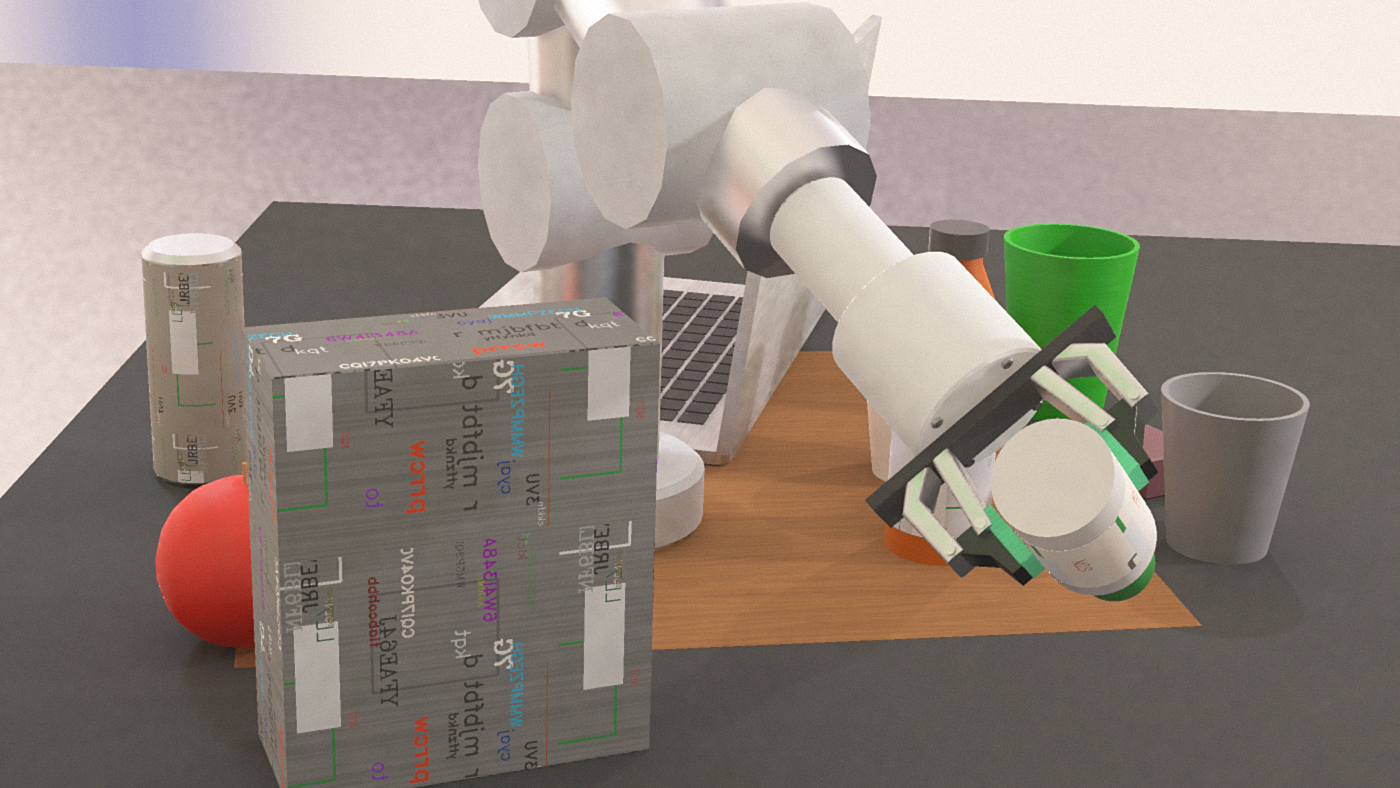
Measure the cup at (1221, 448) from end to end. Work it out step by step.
True span: about 10.6 cm
Endpoints: (1194, 558), (1240, 374)
Span in the image = sqrt((1240 - 1194)^2 + (558 - 374)^2) = 190 px
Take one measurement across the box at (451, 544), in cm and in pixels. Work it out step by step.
True span: about 16.4 cm
Endpoints: (251, 553), (654, 536)
Span in the image = sqrt((654 - 251)^2 + (553 - 536)^2) = 403 px
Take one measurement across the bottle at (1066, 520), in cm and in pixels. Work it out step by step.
True span: about 4.1 cm
Endpoints: (1028, 547), (1128, 478)
Span in the image = sqrt((1128 - 1028)^2 + (547 - 478)^2) = 121 px
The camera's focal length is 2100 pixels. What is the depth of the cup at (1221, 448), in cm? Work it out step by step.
Distance = focal length * true span / span in the image = 2100 * 10.6 / 190 = 117.2 cm
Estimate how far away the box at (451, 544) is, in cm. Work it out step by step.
Distance = focal length * true span / span in the image = 2100 * 16.4 / 403 = 85.5 cm
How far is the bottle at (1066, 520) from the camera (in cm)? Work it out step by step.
Distance = focal length * true span / span in the image = 2100 * 4.1 / 121 = 71.2 cm
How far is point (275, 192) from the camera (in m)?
4.436
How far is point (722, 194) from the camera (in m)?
0.853
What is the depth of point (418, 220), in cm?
172.2
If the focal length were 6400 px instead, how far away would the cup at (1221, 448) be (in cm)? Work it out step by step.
Distance = focal length * true span / span in the image = 6400 * 10.6 / 190 = 357.1 cm
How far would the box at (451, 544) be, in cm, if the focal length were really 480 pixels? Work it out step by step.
Distance = focal length * true span / span in the image = 480 * 16.4 / 403 = 19.5 cm
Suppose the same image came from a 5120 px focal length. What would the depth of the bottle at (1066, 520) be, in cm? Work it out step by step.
Distance = focal length * true span / span in the image = 5120 * 4.1 / 121 = 173.5 cm
